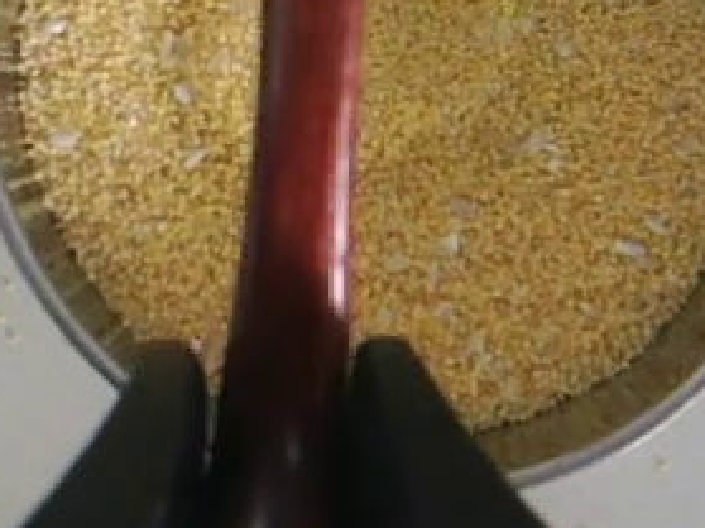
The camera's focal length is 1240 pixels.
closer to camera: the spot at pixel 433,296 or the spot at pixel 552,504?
The spot at pixel 433,296
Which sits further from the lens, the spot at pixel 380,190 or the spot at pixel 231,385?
The spot at pixel 380,190
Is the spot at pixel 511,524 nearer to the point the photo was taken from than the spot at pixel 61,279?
Yes
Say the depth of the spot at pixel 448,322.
21.5 centimetres
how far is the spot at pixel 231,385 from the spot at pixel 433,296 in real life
11.1 centimetres
